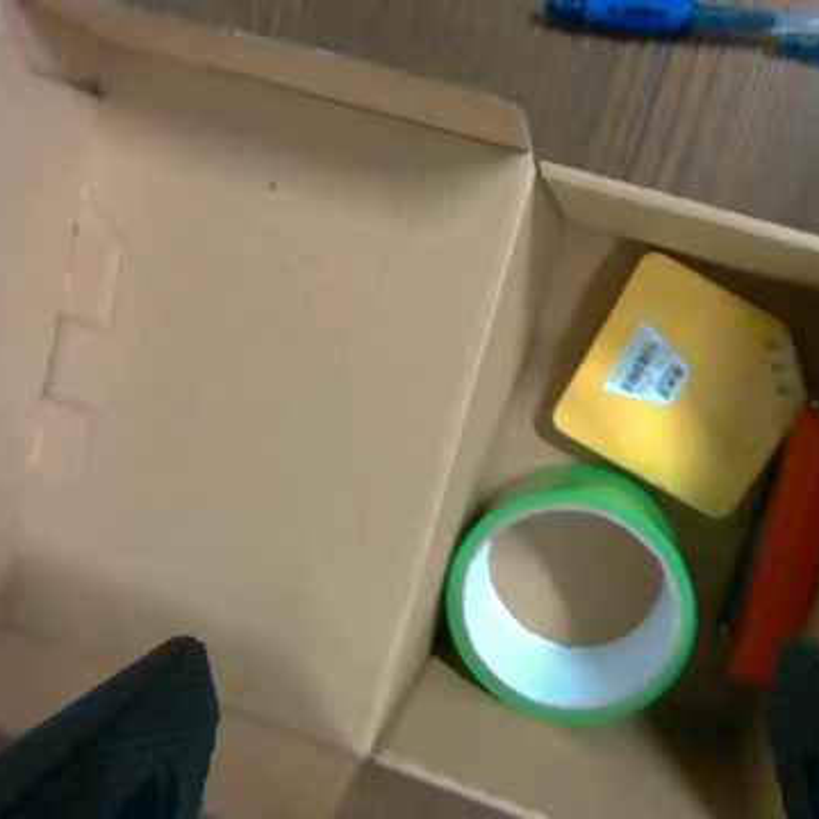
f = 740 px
[request] Does moving the tape roll to the image centre require decreasing its x-coordinate?
[reply] Yes
[request] In a 180-degree rotated copy of this photo, is the gripper to the right of the yellow spiral notebook?
[reply] Yes
[request] Which is nearer to bumping into the bottom border of the picture: the yellow spiral notebook or the tape roll?
[reply] The tape roll
[request] Reading the camera's view from left to right, is the gripper reached before the yellow spiral notebook?
[reply] Yes
